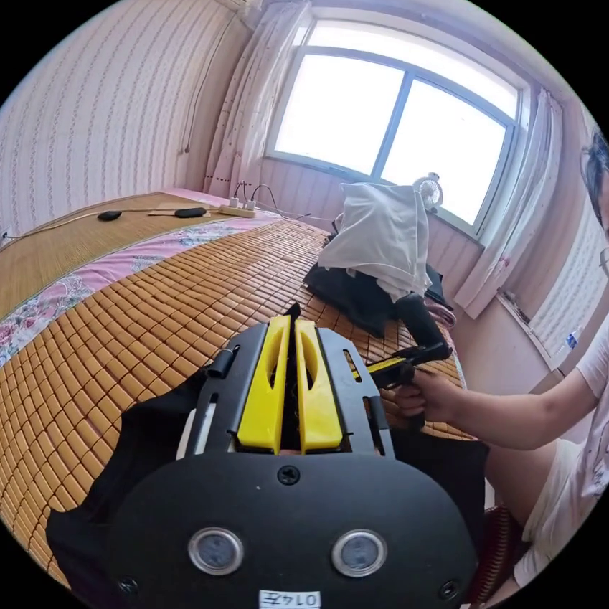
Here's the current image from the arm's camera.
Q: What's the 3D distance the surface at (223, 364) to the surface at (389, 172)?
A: 224.6 centimeters
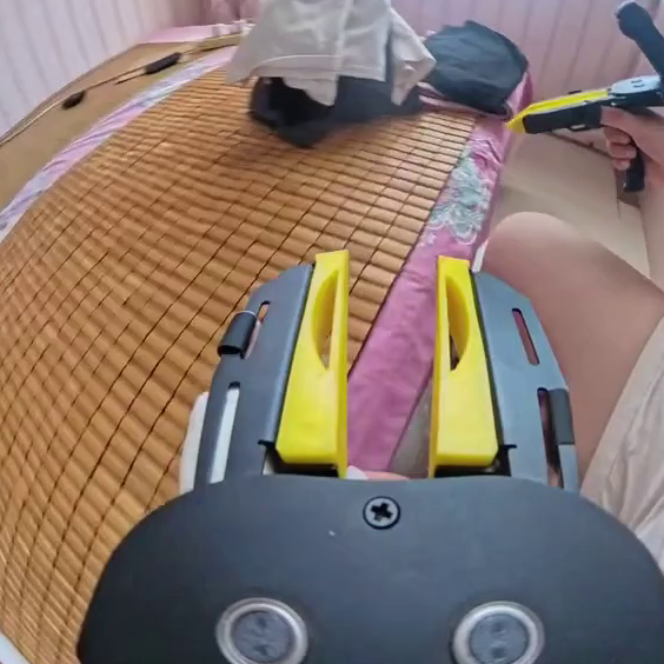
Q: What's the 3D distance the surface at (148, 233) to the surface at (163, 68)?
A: 108.5 centimeters
